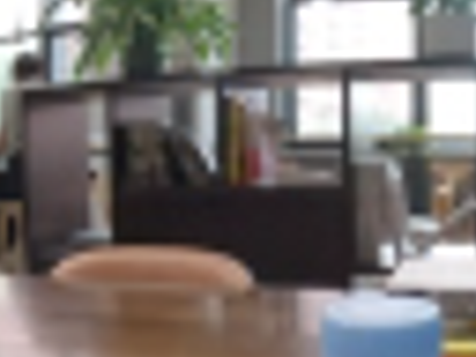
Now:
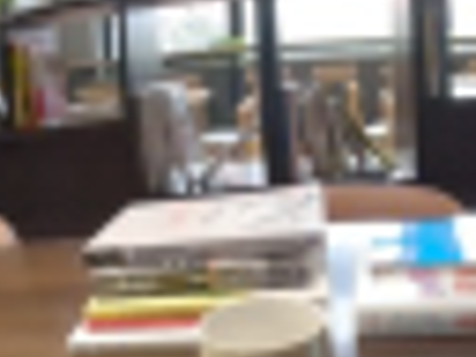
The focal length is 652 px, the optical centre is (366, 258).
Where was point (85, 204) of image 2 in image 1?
[298, 265]
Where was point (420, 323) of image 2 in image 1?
out of view
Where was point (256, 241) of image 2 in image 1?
out of view
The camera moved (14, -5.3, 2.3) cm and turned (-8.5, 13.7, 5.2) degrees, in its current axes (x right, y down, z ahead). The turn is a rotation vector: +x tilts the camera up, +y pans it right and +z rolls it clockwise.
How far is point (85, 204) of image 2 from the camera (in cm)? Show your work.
Same point in image 1: (298, 265)
Lens distortion: too large to triangulate
Depth by eye ≈ 167.8 cm
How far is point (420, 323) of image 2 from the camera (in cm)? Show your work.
Same point in image 1: out of view, so can't triangulate
Depth by eye ≈ 55.6 cm
